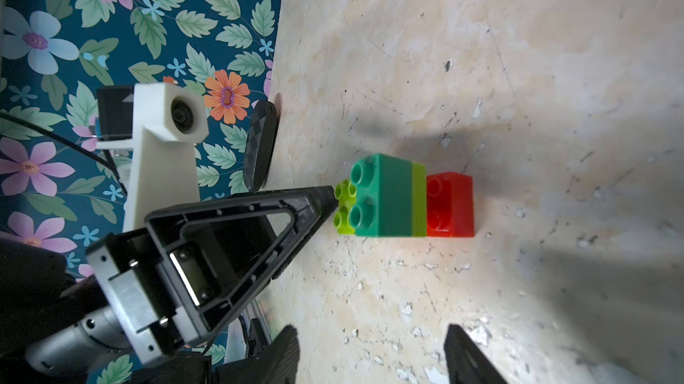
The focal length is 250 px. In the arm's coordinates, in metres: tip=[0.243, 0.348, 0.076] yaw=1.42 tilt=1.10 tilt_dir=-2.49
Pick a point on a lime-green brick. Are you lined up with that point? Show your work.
Lime-green brick: pixel (418, 168)
Spot straight below the gripper: (467, 315)
Error right in the picture ≈ 0.007 m (measured parallel to the ground, though from here the point appears left of the landing spot)
Error up in the picture ≈ 0.065 m
Picture right, in the arm's axes = (cos(yaw), sin(yaw)) = (cos(1.42), sin(1.42)) = (0.150, 0.989)
Picture up, in the arm's axes = (-sin(yaw), cos(yaw)) = (-0.989, 0.150)
Move = error right * picture right + error up * picture up = 0.007 * (0.150, 0.989) + 0.065 * (-0.989, 0.150) = (-0.063, 0.017) m
Target = tip + move = (0.243, 0.348) + (-0.063, 0.017) = (0.180, 0.365) m
Length of the move = sqrt((-0.063)^2 + 0.017^2) = 0.065 m
Lined up (within 0.02 m)? 0.065 >= 0.02, so no
